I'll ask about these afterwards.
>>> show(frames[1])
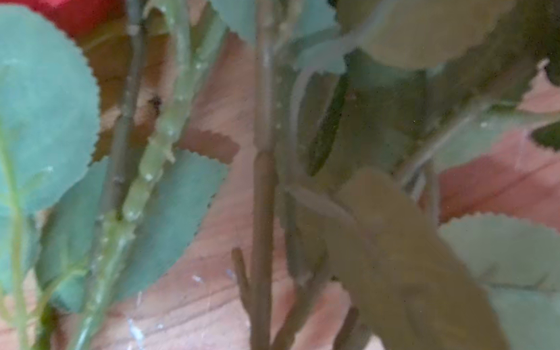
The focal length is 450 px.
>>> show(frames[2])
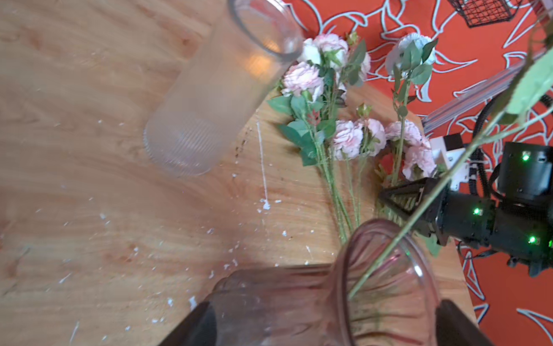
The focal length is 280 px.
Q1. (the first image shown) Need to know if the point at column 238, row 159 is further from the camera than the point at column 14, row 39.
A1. Yes.

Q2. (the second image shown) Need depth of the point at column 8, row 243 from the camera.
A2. I'd say 26.4 cm.

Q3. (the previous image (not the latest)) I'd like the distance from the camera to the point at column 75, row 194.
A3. It's about 11.1 cm away.

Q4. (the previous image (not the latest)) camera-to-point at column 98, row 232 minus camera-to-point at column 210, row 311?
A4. -2.0 cm.

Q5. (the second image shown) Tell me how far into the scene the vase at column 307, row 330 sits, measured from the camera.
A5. 18.9 cm.

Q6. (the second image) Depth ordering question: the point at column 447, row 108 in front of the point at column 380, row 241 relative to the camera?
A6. No.

